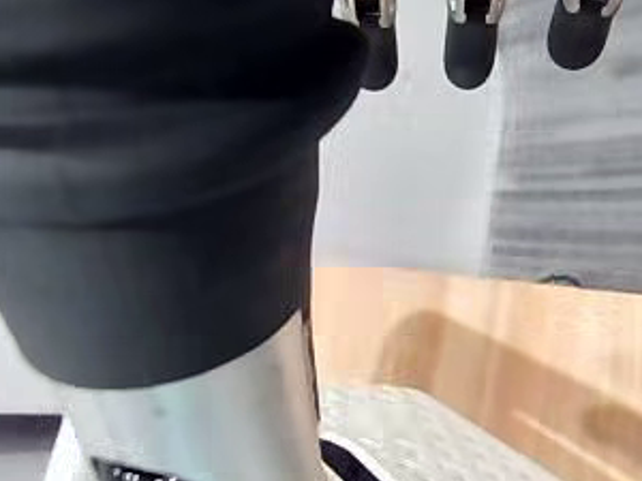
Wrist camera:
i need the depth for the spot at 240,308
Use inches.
The depth is 2.5 in.
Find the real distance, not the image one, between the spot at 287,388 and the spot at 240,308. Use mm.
Best guess: 14 mm.
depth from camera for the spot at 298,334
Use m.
I'd say 0.073 m.
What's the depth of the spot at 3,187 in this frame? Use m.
About 0.054 m from the camera.
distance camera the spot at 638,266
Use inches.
It's 29.0 in away.
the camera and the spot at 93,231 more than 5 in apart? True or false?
false
